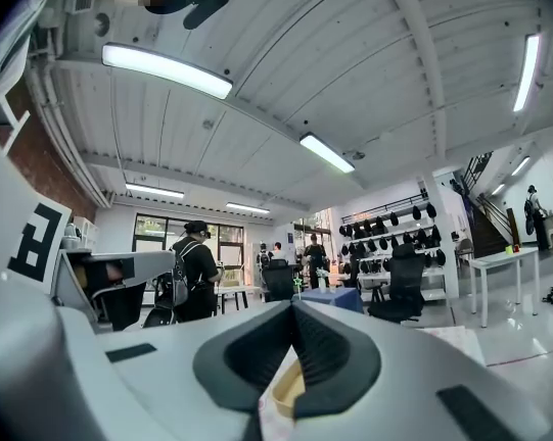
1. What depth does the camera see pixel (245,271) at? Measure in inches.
~218.6in
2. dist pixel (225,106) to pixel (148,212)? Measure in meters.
~4.406m
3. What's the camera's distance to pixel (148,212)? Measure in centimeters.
~411.0cm
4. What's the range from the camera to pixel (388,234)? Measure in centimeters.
~257.7cm
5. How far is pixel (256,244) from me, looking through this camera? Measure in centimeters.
~558.9cm
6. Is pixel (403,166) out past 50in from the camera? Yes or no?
yes
